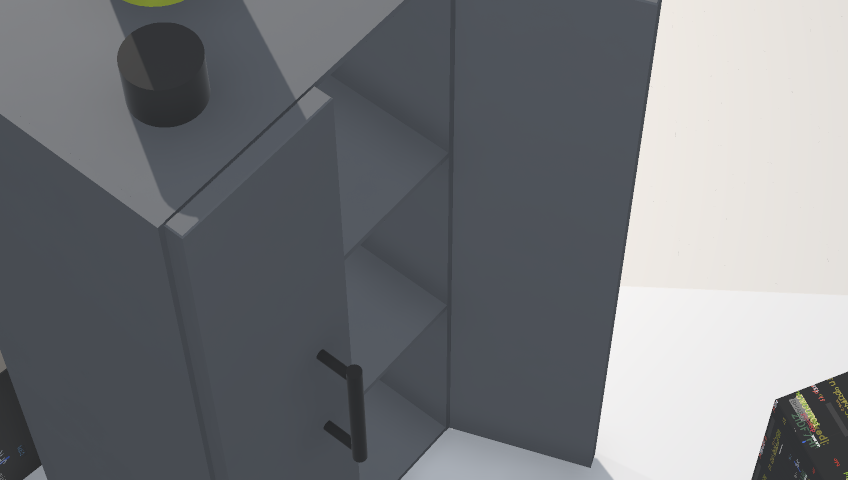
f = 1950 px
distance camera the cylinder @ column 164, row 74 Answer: 1.06 m
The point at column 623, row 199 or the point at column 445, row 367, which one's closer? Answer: the point at column 623, row 199
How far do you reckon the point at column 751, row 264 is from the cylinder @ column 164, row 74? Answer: 1.55 m
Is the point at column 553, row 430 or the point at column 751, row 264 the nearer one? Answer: the point at column 553, row 430
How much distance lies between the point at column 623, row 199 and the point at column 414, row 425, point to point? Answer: 0.41 m
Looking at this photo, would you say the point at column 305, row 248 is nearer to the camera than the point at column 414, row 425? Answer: yes
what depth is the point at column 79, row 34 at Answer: 1.12 m
